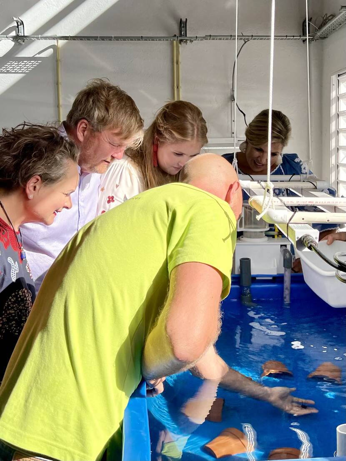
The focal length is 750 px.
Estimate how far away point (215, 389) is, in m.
1.970
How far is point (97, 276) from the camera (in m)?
1.487
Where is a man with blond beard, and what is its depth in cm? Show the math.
Location: (98, 150)
Opposite edges: (35, 287), (118, 87)
Size in the image = √((118 − 35)² + (287 − 87)²) = 217 px
Physical size ≈ 62.6 cm
Distance = focal length × physical size ÷ size in the image = 750 × 62.6 ÷ 217 = 216.4 cm
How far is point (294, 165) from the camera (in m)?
3.161
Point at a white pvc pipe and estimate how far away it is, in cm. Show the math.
Location: (277, 177)
Opposite edges: (238, 176), (316, 178)
Size in the image = √((316 − 238)² + (178 − 176)²) = 78 px
Physical size ≈ 25.1 cm
Distance = focal length × physical size ÷ size in the image = 750 × 25.1 ÷ 78 = 241.3 cm
